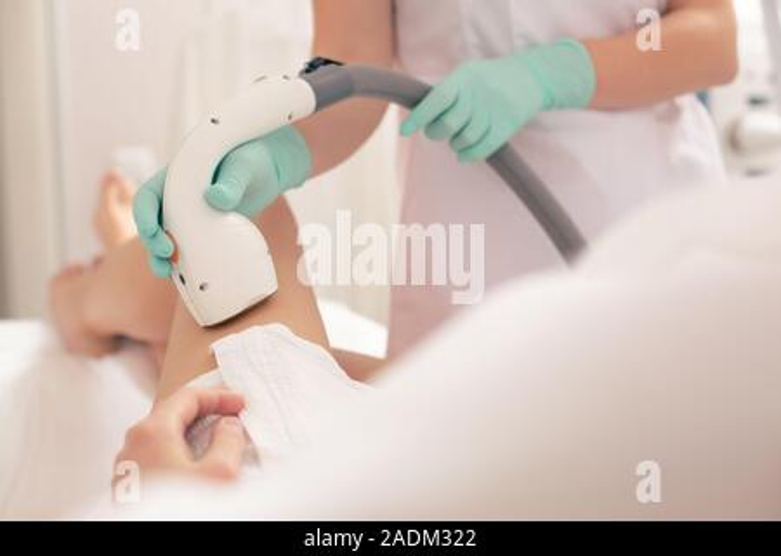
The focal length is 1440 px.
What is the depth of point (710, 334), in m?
0.967
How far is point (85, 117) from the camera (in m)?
1.390
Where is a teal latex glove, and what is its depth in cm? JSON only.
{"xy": [504, 98], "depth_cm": 134.4}
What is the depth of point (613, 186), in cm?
138.2
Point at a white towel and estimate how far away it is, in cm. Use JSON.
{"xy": [278, 391], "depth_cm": 109.1}
